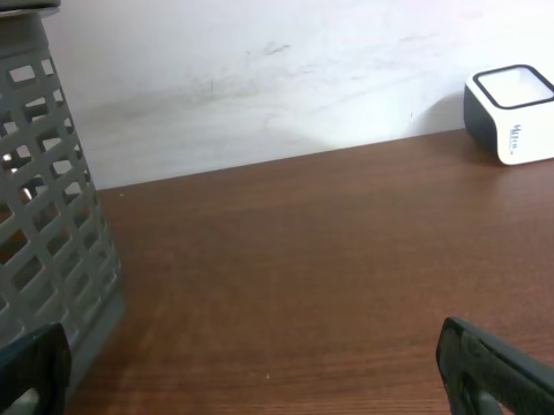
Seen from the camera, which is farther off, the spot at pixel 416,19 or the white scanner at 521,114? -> The spot at pixel 416,19.
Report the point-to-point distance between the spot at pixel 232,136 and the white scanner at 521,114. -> 40.4 centimetres.
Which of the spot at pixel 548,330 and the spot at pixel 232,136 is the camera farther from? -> The spot at pixel 232,136.
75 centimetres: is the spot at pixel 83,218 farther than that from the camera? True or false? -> False.
